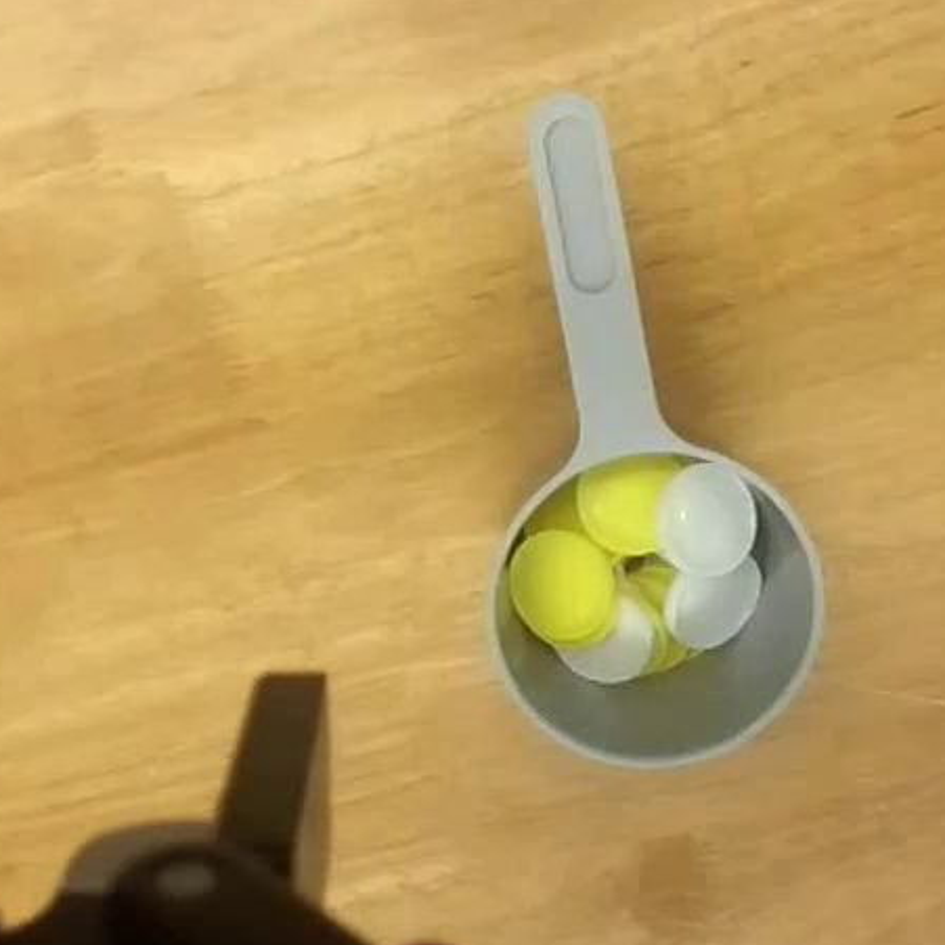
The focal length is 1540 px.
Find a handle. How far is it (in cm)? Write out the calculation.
Position in the image: (573, 160)
Edge pixels: (573, 95), (630, 453)
Size in the image = √((630 - 573)² + (453 - 95)²) = 363 px
Actual size ≈ 8.6 cm
Depth = focal length · actual size / size in the image = 1540 · 8.6 / 363 = 36.5 cm
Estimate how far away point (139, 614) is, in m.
0.460
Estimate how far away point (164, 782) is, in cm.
47.6
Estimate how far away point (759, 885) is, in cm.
47.9
